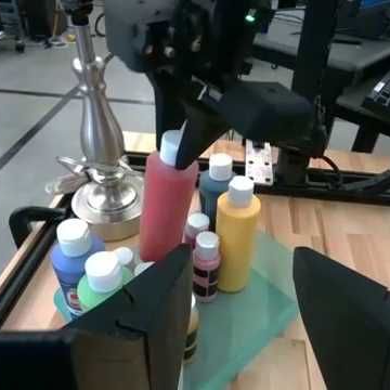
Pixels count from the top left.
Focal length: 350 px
Along the gripper's pointing direction, the red paint bottle located at (167,206) lies ahead of the fingertips by 8.9 inches.
Compared with the jaws, the tray located at (279,286) is off to the right.
Along the gripper's pointing direction, the tray located at (279,286) lies ahead of the fingertips by 12.4 inches.
The lateral move that lines the hand up with the red paint bottle located at (167,206) is 2.2 inches to the left.
In the gripper's own frame, the tray located at (279,286)'s up/down displacement from the approach line is 8.7 inches down.
